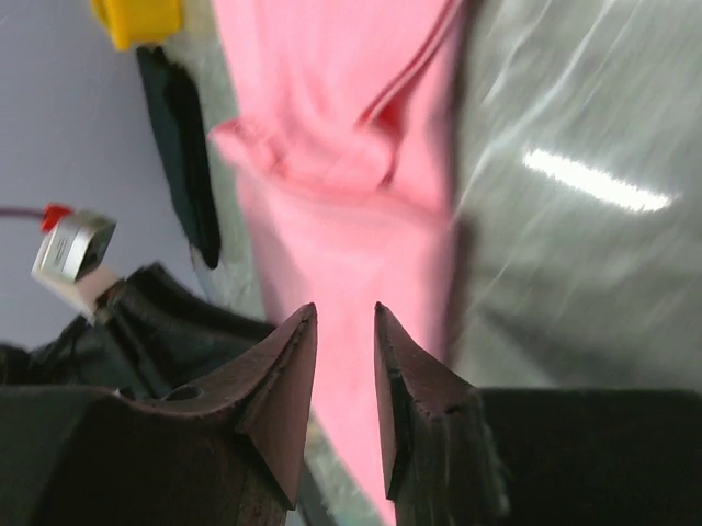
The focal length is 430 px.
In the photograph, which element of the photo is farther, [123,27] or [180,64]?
[180,64]

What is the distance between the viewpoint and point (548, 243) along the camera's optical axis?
0.115m

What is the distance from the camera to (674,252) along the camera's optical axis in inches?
3.49

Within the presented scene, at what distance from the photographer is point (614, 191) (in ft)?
0.315

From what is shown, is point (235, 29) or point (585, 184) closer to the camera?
point (585, 184)

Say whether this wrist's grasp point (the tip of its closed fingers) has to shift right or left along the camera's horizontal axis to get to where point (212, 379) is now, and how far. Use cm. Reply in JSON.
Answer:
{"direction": "left", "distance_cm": 2.4}

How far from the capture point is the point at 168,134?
508 millimetres

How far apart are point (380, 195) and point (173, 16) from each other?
14.56 inches

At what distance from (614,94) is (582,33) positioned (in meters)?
0.016

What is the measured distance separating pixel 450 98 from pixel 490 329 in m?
0.075

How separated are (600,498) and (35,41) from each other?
2.415 ft

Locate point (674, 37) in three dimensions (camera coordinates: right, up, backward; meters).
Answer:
(0.058, 0.042, -0.079)

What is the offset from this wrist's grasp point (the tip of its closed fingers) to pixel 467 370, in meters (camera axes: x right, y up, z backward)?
(0.046, -0.023, -0.012)

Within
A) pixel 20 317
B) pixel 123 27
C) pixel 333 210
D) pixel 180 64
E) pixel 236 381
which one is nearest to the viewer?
pixel 236 381

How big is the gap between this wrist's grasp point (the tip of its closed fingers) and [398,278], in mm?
33

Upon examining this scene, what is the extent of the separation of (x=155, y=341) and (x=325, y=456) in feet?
0.561

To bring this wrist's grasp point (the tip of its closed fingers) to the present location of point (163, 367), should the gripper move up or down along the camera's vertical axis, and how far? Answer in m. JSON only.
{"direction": "down", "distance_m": 0.060}

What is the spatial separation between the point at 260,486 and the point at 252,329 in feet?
0.943

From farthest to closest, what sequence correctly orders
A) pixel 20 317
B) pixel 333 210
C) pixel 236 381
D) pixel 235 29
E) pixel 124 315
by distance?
1. pixel 20 317
2. pixel 124 315
3. pixel 235 29
4. pixel 333 210
5. pixel 236 381

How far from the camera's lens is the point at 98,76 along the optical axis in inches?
23.50

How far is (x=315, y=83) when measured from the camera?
189 millimetres

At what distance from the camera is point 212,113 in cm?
40.8

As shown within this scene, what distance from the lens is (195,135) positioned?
0.452m

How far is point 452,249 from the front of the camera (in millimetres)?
145

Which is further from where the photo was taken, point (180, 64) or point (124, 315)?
point (180, 64)

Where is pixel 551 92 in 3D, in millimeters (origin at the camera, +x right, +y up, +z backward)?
(46, 41, -104)

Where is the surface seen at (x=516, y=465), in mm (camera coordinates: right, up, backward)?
(11, -14, -30)
